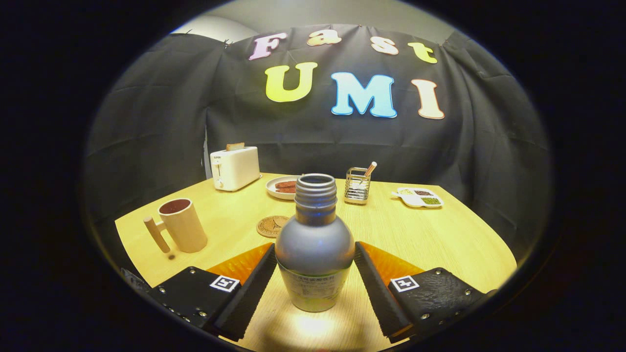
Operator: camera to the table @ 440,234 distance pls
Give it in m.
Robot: 0.263 metres
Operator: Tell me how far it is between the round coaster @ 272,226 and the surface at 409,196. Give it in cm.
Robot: 41.9 centimetres
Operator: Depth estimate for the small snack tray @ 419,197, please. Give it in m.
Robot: 0.441 metres
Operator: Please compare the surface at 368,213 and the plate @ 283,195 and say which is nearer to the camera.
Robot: The surface at 368,213
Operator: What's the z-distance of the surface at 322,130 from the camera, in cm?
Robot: 75.1 centimetres
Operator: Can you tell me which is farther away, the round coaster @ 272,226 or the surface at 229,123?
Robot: The surface at 229,123
